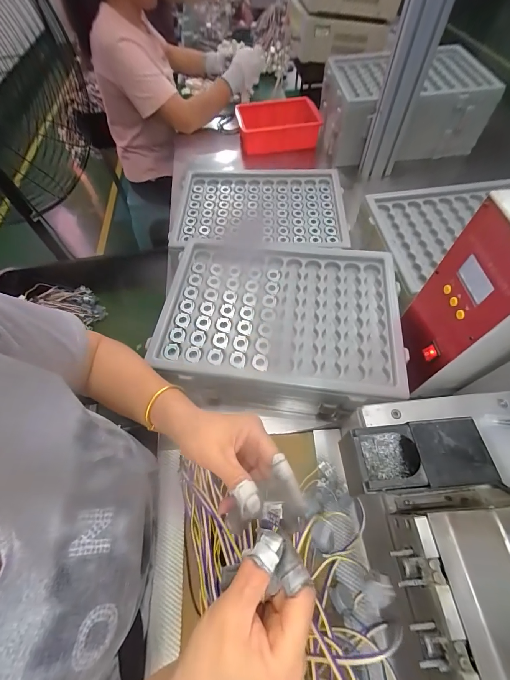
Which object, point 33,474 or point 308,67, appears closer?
point 33,474

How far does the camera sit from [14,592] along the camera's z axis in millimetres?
167

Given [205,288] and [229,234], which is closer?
[205,288]

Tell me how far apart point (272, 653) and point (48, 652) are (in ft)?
0.435

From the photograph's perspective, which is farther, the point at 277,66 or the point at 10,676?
the point at 277,66

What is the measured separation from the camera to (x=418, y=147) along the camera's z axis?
865 millimetres

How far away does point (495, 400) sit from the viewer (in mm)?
335

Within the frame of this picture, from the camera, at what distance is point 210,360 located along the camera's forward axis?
45.4 centimetres

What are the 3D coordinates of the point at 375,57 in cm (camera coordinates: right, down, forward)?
(40.1, -94.3, 96.0)

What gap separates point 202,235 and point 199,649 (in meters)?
0.648

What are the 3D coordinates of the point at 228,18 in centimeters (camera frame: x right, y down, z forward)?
(-15.5, -186.7, 166.7)

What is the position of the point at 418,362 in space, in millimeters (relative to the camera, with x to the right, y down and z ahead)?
(245, 34, 429)

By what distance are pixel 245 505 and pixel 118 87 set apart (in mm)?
1244

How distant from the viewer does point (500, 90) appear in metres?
0.757

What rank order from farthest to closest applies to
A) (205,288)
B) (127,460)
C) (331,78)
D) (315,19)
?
(315,19)
(331,78)
(205,288)
(127,460)

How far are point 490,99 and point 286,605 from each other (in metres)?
1.183

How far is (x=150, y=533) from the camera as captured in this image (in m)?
0.374

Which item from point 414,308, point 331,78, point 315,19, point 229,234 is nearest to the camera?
point 414,308

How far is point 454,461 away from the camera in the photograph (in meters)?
0.243

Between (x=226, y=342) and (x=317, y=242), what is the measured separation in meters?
0.333

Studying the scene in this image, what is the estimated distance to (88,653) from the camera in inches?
7.41

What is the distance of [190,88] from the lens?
3.801ft

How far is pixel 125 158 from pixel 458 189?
116.5 cm
